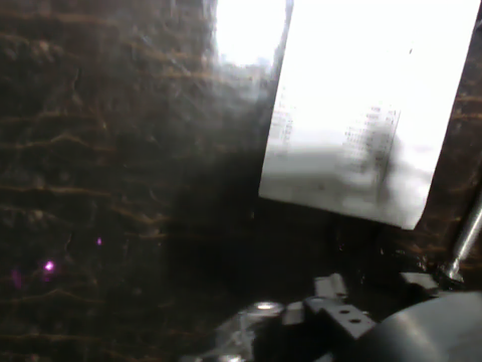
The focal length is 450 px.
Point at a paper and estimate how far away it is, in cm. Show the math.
Location: (377, 54)
Edges: (280, 78), (449, 116)
Apparent size = √((449 − 280)² + (116 − 78)²) = 173 px
Actual size ≈ 15.0 cm
Distance from the camera = focal length × actual size / apparent size = 450 × 15.0 / 173 = 39.0 cm
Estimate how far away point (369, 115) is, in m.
0.40
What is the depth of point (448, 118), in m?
0.40
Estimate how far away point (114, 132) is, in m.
0.39
